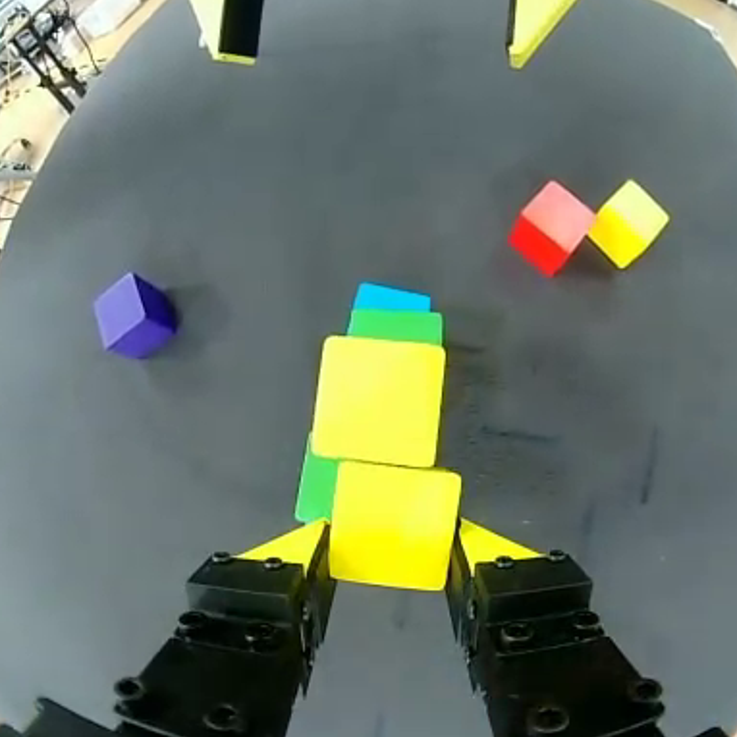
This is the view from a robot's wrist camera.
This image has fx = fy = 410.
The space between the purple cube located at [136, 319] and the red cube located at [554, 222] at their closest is 17.5 centimetres.
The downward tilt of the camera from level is 78°.
